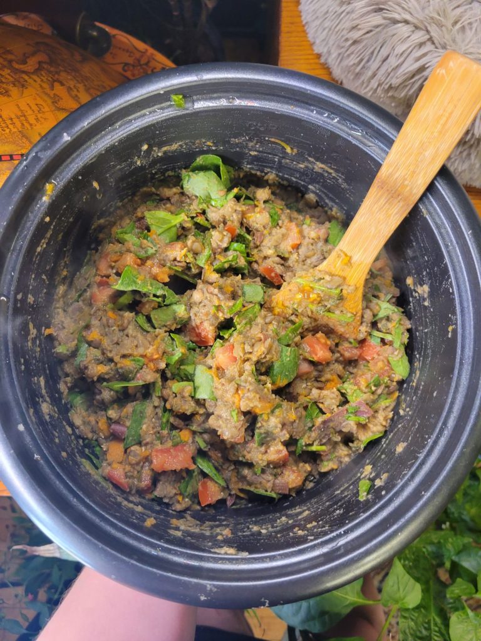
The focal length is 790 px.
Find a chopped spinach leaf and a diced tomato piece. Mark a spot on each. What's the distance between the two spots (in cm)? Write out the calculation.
Chopped spinach leaf: at (144, 286), depth ≈ 45.7 cm
Diced tomato piece: at (172, 458), depth ≈ 45.1 cm
Gap in the image plane ≈ 10.0 cm
Depth gap = 45.7 - 45.1 = 0.6 cm
Total distance = √(gap in the image plane² + depth gap²) = √(10.0² + 0.6²) = 10.0 cm
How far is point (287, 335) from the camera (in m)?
0.454
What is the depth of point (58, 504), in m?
0.392
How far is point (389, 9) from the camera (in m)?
0.491
